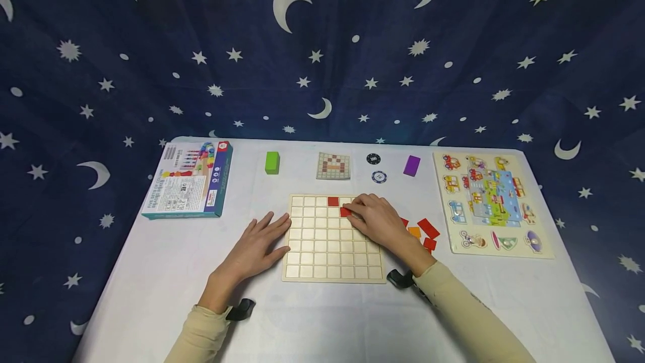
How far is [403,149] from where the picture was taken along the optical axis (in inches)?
26.10

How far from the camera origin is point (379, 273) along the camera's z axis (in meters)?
0.51

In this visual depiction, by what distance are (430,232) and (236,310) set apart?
0.45 meters

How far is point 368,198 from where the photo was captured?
525 mm

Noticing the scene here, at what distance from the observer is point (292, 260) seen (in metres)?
0.52

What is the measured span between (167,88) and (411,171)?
0.62 meters

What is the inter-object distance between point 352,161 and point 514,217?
0.42 metres

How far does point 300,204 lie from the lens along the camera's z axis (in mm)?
582

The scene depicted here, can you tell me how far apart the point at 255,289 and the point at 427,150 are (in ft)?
1.91

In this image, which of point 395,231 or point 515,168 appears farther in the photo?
point 515,168

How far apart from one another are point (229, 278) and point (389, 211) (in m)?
0.34

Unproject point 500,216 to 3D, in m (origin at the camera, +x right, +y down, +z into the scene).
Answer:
(0.433, 0.093, 0.566)

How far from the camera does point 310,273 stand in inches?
19.94

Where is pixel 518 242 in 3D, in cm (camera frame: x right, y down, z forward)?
(45.2, 15.4, 53.7)

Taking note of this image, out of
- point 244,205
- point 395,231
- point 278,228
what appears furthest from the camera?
point 244,205

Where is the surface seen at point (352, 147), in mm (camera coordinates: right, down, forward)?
(94, -112, 683)

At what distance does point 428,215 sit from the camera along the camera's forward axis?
567 mm

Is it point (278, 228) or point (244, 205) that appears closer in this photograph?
point (278, 228)

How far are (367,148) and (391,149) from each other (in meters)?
0.07

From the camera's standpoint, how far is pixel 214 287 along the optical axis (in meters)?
0.41

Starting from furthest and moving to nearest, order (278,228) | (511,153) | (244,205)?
1. (511,153)
2. (244,205)
3. (278,228)

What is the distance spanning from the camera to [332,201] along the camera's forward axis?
0.58 metres

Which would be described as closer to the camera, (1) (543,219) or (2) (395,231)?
(2) (395,231)
